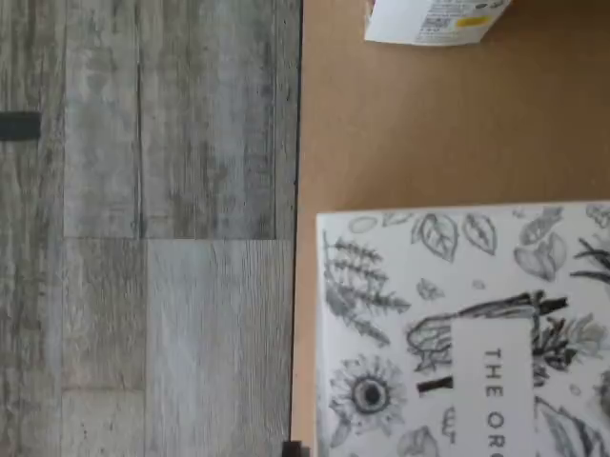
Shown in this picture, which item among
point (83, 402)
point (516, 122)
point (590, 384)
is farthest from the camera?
point (83, 402)

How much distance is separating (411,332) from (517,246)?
0.085 ft

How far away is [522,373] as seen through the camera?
0.351 feet

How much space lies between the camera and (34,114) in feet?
1.212

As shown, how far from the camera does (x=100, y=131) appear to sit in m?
0.369

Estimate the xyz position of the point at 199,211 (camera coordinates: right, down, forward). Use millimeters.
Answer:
(-73, -17, 368)

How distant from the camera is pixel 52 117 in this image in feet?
1.211

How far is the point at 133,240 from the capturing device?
36.8 centimetres

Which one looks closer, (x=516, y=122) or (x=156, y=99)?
(x=516, y=122)

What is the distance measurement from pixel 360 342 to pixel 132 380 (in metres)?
0.294

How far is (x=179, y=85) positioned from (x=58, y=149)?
87 millimetres

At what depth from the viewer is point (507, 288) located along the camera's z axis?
0.355 feet

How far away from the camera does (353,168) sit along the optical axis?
293mm

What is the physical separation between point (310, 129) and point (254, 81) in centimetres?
9.4

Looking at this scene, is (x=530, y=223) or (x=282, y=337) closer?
(x=530, y=223)

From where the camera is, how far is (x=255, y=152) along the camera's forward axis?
36.8 cm

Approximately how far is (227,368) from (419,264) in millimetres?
279

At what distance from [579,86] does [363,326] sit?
0.239 meters

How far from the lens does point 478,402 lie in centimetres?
10.7

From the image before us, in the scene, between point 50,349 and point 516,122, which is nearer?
point 516,122

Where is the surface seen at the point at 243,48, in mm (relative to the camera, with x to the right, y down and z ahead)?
(-44, -122, 369)

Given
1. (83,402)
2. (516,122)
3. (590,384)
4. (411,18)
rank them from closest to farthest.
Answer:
(590,384)
(411,18)
(516,122)
(83,402)

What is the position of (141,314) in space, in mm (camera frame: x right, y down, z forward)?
(-110, 48, 368)
